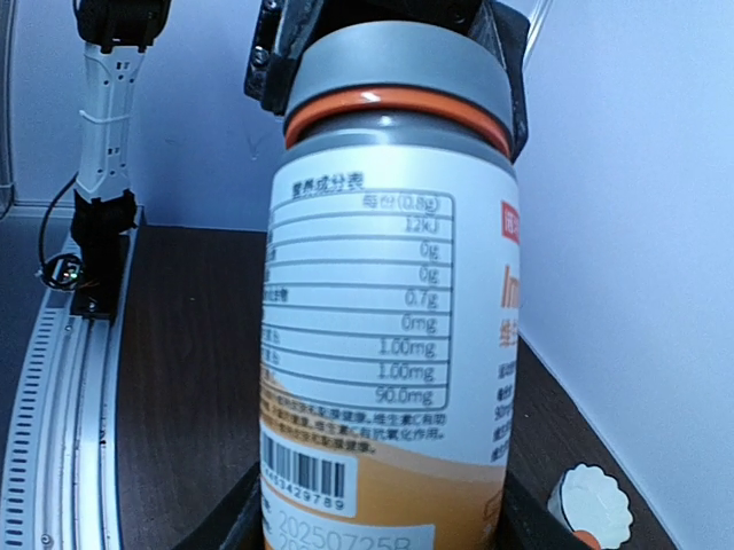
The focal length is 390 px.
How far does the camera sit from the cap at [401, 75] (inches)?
2.6 inches

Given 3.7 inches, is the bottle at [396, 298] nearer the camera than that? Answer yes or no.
Yes

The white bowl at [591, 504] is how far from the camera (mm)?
421 millimetres

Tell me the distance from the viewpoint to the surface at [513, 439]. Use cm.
50.9 centimetres

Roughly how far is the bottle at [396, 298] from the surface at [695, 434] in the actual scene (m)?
0.678 metres

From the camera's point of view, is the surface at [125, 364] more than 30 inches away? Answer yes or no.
No

